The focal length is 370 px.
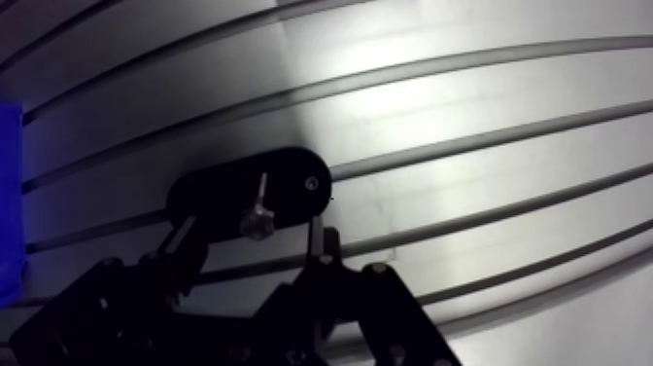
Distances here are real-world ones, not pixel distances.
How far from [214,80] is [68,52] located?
0.117 meters

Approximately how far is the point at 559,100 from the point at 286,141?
17.9 centimetres

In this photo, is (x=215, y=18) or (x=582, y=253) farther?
(x=582, y=253)

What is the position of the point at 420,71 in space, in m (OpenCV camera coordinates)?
(0.058, -0.072, 0.207)

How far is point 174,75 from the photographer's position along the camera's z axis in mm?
206

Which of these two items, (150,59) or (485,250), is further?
(485,250)

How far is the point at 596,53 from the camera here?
19.1cm

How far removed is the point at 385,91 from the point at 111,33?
180 mm

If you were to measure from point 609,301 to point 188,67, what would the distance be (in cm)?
35.9

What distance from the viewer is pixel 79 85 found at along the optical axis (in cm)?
21.0

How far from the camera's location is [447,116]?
208 millimetres

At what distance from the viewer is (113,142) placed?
0.713ft

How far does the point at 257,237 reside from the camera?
17.5cm

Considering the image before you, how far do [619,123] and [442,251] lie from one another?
166 mm

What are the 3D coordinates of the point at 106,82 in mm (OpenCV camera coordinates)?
(-145, -74, 211)

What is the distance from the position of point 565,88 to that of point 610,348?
241mm

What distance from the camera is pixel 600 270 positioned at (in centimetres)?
23.5

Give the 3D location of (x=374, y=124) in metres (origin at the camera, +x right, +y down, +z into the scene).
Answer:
(0.030, -0.040, 0.211)

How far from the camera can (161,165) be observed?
0.727ft

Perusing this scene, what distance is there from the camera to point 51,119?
214mm

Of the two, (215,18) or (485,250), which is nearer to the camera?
(215,18)
